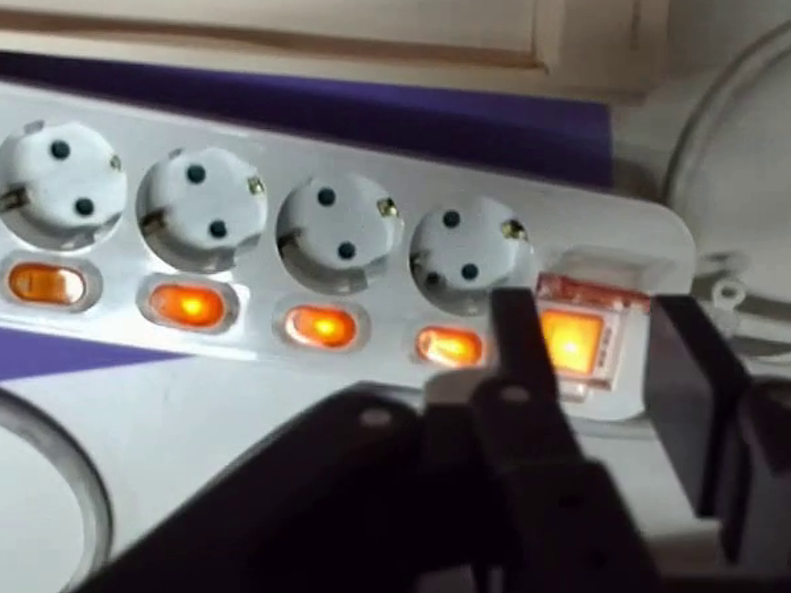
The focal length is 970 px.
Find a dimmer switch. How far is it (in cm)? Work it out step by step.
Position in the image: (44, 283)
Edges: (6, 280), (86, 290)
Size in pixels = sqrt((86 - 6)**2 + (290 - 280)**2) = 81 px
Real size ~ 2.3 cm
Depth = focal length * real size / size in pixels = 970 * 2.3 / 81 = 27.5 cm
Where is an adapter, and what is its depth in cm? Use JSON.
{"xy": [135, 150], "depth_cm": 28.6}
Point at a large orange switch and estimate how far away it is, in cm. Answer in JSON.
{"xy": [574, 341], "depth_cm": 31.8}
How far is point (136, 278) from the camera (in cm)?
29.6
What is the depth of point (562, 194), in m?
0.304
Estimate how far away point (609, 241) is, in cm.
31.0
